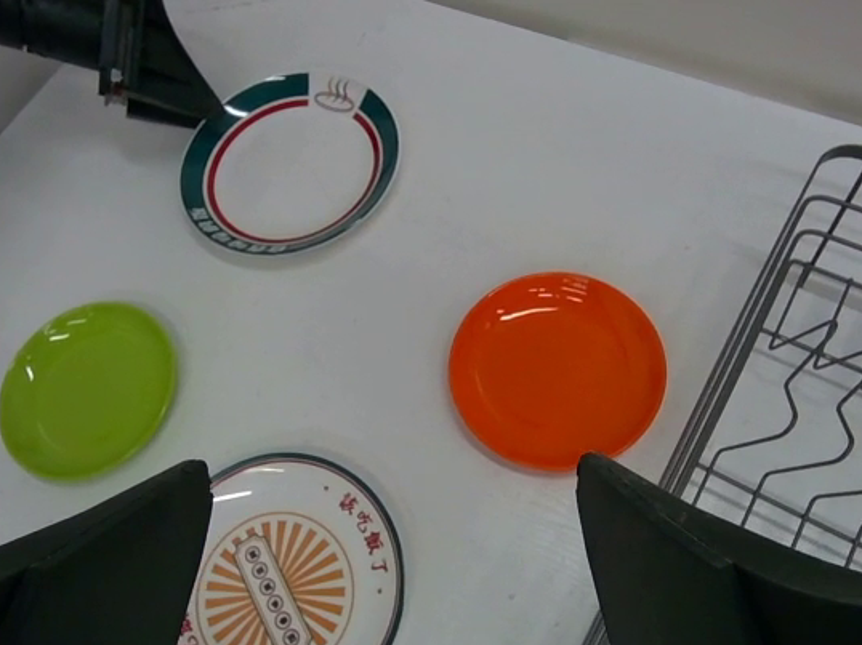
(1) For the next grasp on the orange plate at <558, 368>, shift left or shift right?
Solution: right
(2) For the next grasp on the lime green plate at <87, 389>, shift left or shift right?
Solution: left
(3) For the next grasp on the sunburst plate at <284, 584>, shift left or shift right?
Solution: left
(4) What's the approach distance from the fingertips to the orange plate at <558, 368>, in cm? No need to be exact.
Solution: approx. 22 cm
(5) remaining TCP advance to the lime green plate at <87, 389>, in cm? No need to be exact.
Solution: approx. 25 cm
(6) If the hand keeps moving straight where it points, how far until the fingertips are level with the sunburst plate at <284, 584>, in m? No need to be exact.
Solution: approx. 0.09 m
